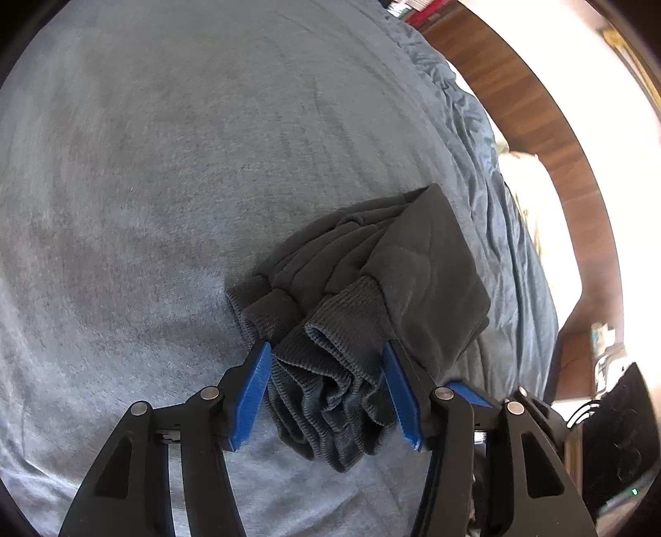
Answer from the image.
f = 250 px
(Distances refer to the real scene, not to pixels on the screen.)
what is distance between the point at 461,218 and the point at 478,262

3.0 in

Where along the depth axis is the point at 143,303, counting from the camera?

4.5 in

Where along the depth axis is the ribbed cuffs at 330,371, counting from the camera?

4.5 in

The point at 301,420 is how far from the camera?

4.9 in

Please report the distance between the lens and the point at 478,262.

14.4 in

